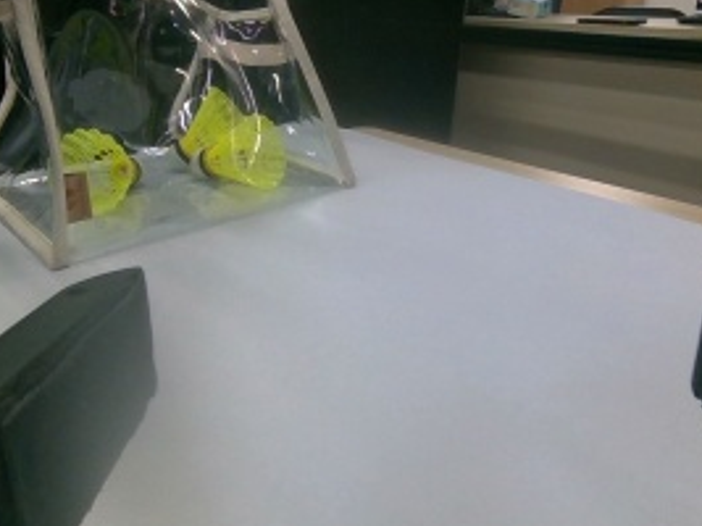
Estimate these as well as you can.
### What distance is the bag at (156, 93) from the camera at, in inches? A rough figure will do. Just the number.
18

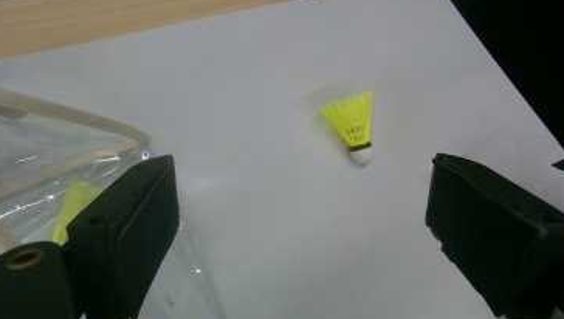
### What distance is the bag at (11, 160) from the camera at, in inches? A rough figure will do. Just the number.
11

